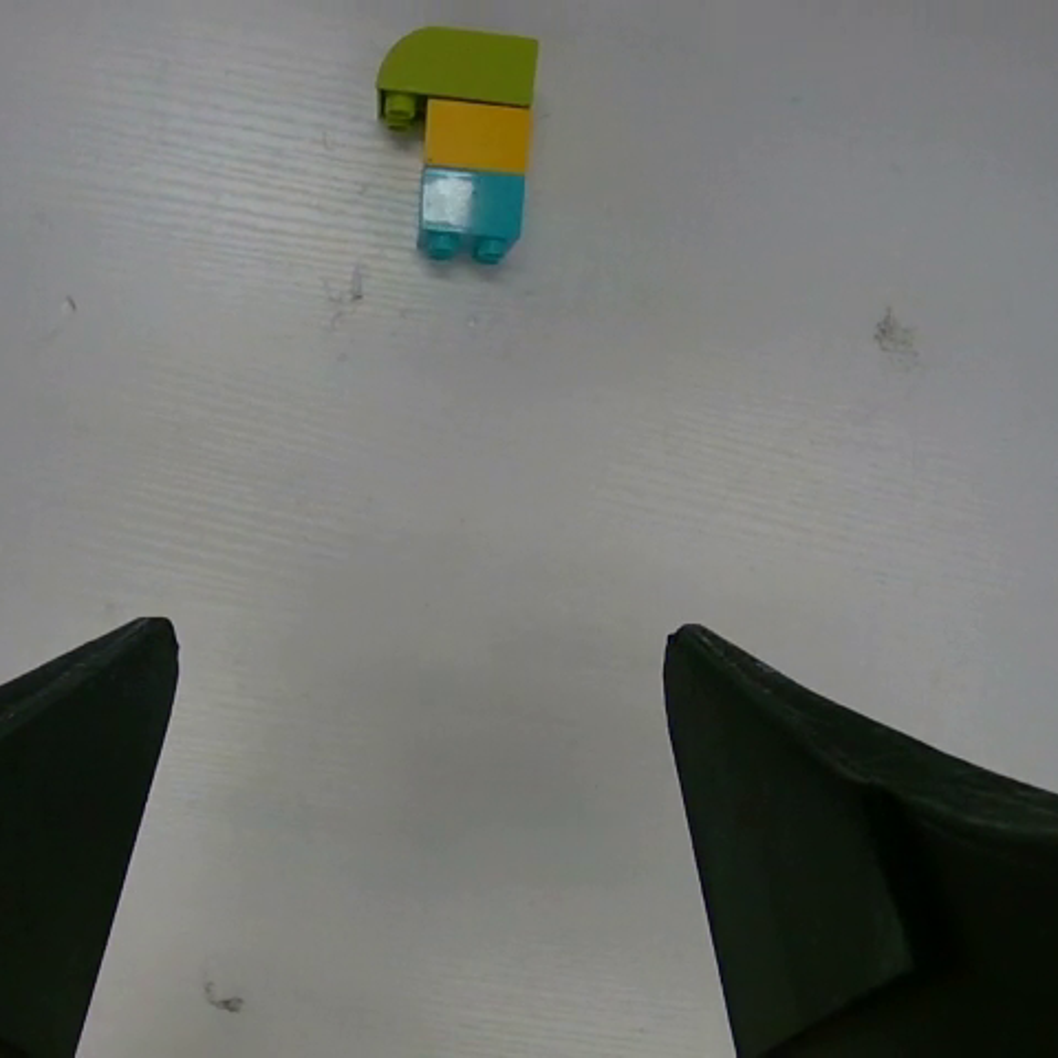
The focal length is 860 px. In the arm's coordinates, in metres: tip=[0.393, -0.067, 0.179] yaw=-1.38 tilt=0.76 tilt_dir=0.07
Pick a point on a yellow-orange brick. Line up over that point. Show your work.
Yellow-orange brick: pixel (486, 137)
Spot straight below the gripper: (381, 534)
Offset right in the image ≈ 0.031 m
Offset up in the image ≈ 0.124 m
Image right, in the arm's axes = (cos(yaw), sin(yaw)) = (cos(-1.38), sin(-1.38)) = (0.190, -0.982)
Image up, in the arm's axes = (-sin(yaw), cos(yaw)) = (0.982, 0.190)
Move = offset right × image right + offset up × image up = 0.031 × (0.190, -0.982) + 0.124 × (0.982, 0.190) = (0.128, -0.007) m
Target = tip + move = (0.393, -0.067) + (0.128, -0.007) = (0.521, -0.074) m
Distance to move = √(0.128² + (-0.007)²) = 0.128 m
Already lined up (within 0.02 m)? 0.128 ≥ 0.02, so no
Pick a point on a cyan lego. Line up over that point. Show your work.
Cyan lego: pixel (470, 208)
Spot straight below the gripper: (381, 534)
Offset right in the image ≈ 0.027 m
Offset up in the image ≈ 0.104 m
Image right, in the arm's axes = (cos(yaw), sin(yaw)) = (cos(-1.38), sin(-1.38)) = (0.190, -0.982)
Image up, in the arm's axes = (-sin(yaw), cos(yaw)) = (0.982, 0.190)
Move = offset right × image right + offset up × image up = 0.027 × (0.190, -0.982) + 0.104 × (0.982, 0.190) = (0.107, -0.007) m
Target = tip + move = (0.393, -0.067) + (0.107, -0.007) = (0.500, -0.074) m
Distance to move = √(0.107² + (-0.007)²) = 0.107 m
Already lined up (within 0.02 m)? 0.107 ≥ 0.02, so no
